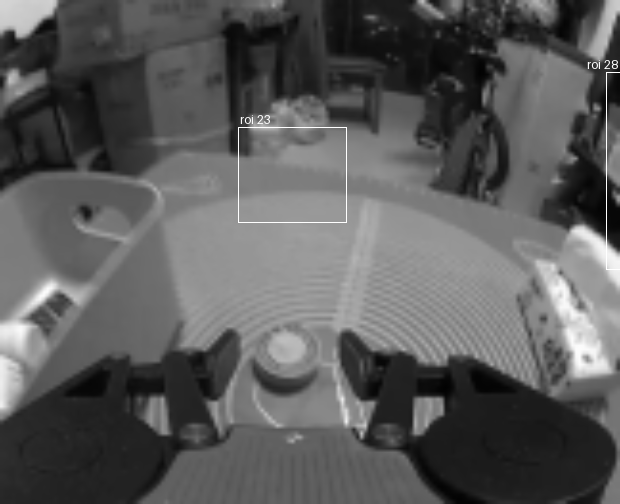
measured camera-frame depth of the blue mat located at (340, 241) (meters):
0.357
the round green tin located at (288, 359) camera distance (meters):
0.223
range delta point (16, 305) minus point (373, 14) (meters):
-2.076
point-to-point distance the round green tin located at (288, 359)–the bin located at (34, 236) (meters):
0.276
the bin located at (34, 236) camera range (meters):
0.240
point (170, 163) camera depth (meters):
0.492
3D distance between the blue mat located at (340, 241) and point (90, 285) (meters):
0.271
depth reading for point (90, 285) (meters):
0.274
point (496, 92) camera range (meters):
1.367
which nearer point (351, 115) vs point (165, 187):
point (165, 187)
